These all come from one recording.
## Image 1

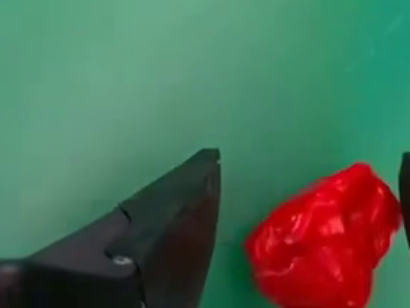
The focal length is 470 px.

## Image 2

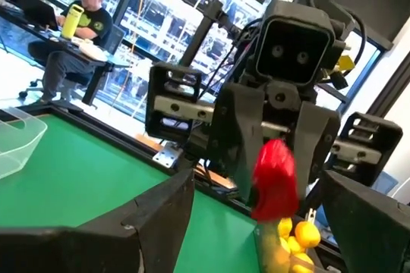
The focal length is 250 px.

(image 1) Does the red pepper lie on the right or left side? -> right
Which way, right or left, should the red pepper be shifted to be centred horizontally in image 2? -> left
